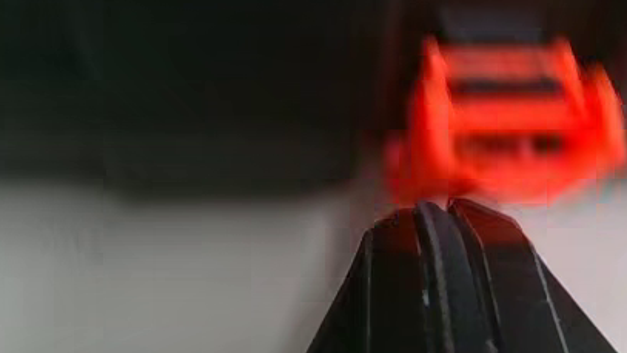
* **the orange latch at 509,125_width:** 30 mm.
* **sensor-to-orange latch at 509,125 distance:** 81 mm.
